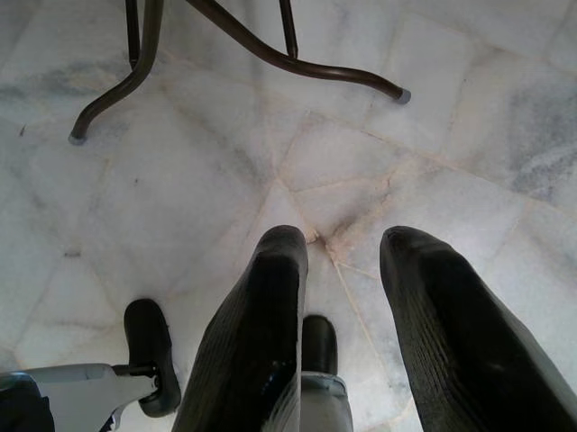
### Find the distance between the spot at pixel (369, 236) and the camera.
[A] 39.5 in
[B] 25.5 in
[B]

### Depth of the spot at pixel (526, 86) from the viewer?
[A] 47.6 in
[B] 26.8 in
[B]

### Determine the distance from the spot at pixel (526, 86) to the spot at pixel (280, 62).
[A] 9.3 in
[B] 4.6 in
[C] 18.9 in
[C]

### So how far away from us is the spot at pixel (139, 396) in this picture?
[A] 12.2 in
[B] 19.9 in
[B]

